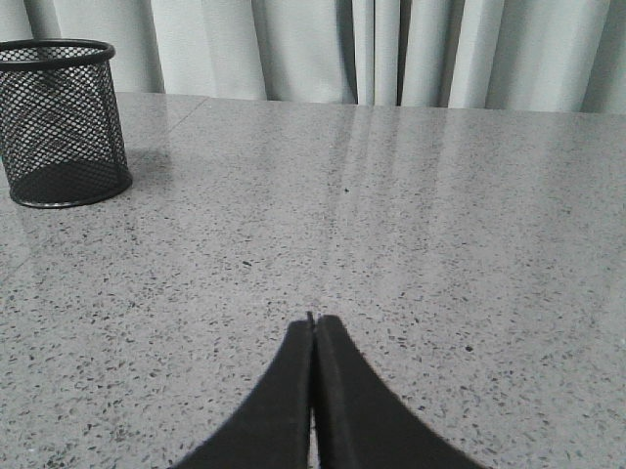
<question>Estimate, in the real 3D scene, the distance from the surface at (588, 347) to the surface at (377, 80). (Unit: centimetres) Leave out the unit.</question>
<answer>45.3</answer>
<question>How much distance separates the camera from the surface at (81, 18)? (Unit: centimetres) Leave out the unit.</question>
<answer>57.6</answer>
<question>camera to the surface at (588, 347) distance pls
(Unit: centimetres) Leave out the unit.</question>
<answer>22.1</answer>
<question>Estimate the extra distance from the camera to the surface at (58, 17) compared with the surface at (555, 390). (Unit: centimetres) Leave out the unit.</question>
<answer>37.5</answer>
<question>What's the distance to the surface at (526, 367) from the camera position? (Unit: centimetres) Leave out the unit.</question>
<answer>20.8</answer>
